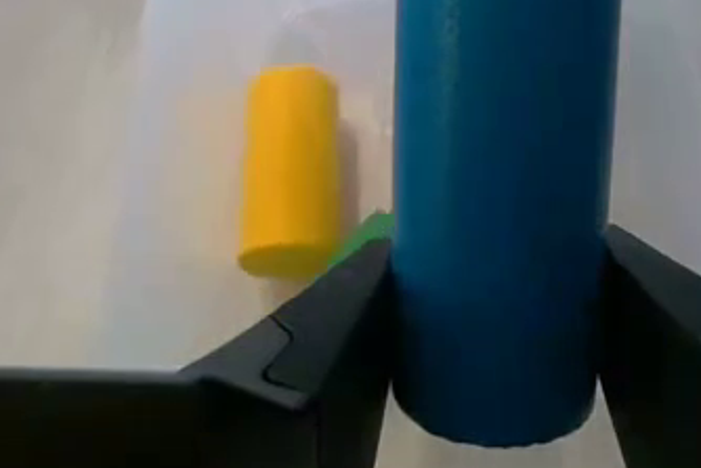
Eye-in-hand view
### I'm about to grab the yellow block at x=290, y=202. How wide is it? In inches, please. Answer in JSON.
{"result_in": 1.1}

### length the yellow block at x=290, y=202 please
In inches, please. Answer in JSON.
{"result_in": 2.6}

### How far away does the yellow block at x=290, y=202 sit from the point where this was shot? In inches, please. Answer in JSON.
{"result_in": 7.5}

